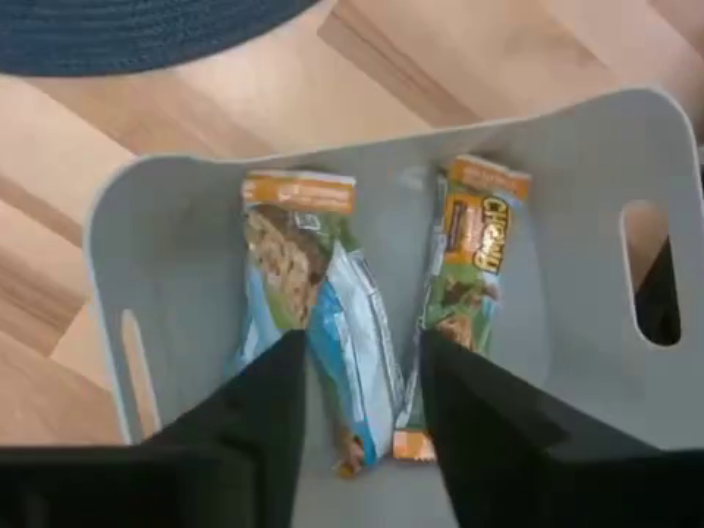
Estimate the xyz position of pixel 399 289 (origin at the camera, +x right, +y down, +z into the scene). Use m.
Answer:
(0.022, 0.012, 0.224)

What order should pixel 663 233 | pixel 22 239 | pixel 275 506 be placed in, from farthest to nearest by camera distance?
pixel 663 233 → pixel 22 239 → pixel 275 506

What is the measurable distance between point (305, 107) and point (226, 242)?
69 millimetres

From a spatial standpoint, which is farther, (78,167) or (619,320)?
(619,320)

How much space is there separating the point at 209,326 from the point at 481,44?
0.185 meters

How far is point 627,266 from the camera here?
206 millimetres

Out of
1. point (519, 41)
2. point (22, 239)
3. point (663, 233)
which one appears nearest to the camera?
point (22, 239)

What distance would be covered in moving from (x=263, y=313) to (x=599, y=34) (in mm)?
224

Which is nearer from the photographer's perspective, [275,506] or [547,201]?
[275,506]

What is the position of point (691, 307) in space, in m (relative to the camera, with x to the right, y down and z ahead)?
(0.126, 0.016, 0.186)

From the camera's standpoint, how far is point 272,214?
181 mm

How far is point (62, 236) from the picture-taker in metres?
0.182

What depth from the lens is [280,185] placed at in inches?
7.04

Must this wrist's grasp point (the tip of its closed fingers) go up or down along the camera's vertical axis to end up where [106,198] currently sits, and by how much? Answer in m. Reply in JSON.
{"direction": "up", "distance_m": 0.035}

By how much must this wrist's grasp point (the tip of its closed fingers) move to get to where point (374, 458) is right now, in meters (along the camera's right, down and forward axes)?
(0.006, 0.057, 0.078)

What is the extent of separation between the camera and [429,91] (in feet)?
0.747

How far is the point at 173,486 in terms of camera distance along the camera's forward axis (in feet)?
0.114

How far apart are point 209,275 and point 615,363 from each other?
18.0 cm

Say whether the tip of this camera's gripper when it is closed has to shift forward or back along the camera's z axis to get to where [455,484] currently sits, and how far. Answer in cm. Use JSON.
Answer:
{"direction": "back", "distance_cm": 2.4}

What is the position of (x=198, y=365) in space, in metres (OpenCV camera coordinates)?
(-0.065, 0.043, 0.197)

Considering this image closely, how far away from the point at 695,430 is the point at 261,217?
0.178 meters

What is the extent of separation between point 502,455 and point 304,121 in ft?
0.569

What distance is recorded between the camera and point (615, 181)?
19.6 centimetres

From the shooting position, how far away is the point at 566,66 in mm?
250

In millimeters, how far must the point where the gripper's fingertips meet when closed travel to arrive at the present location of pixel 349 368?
79

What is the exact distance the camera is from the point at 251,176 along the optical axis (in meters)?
0.177

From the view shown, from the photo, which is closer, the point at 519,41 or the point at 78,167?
the point at 78,167
